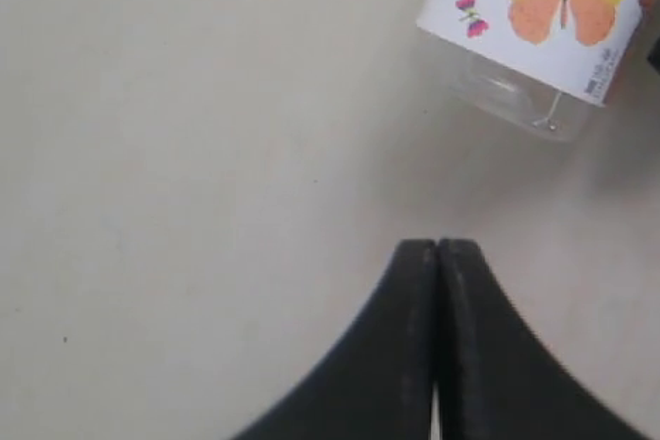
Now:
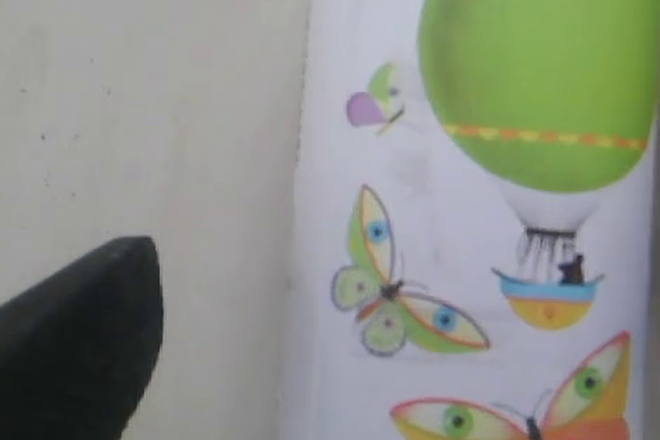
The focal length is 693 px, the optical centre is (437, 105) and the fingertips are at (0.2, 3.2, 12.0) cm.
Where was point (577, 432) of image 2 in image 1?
out of view
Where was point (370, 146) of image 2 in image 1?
out of view
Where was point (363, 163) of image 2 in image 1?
out of view
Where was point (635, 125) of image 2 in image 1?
out of view
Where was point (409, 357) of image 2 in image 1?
out of view
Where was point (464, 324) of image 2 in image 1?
out of view
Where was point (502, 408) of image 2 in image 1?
out of view
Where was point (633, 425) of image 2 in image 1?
[619, 17]
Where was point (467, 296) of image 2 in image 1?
out of view
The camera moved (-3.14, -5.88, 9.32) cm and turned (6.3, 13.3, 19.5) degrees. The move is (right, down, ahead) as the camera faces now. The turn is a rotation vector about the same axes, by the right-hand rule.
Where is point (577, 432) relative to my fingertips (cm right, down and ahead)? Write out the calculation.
In image 1: out of view, so can't triangulate
Estimated depth ≈ 10.1 cm
Right of the camera = (x - centre x) * depth / focal length = (577 - 437) * 10.1 / 693 = 2.0 cm
Down from the camera = (y - centre y) * depth / focal length = (432 - 105) * 10.1 / 693 = 4.8 cm
From the fingertips = (right, down, depth) - fingertips = (2.0, 4.8, 10.1) - (0.2, 3.2, 12.0) = (1.8, 1.6, -1.9) cm
Between the fingers? yes
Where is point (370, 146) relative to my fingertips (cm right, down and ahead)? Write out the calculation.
In image 1: out of view, so can't triangulate
Estimated depth ≈ 10.4 cm
Right of the camera = (x - centre x) * depth / focal length = (370 - 437) * 10.4 / 693 = -1.0 cm
Down from the camera = (y - centre y) * depth / focal length = (146 - 105) * 10.4 / 693 = 0.6 cm
From the fingertips = (right, down, depth) - fingertips = (-1.0, 0.6, 10.4) - (0.2, 3.2, 12.0) = (-1.2, -2.6, -1.6) cm
Between the fingers? no
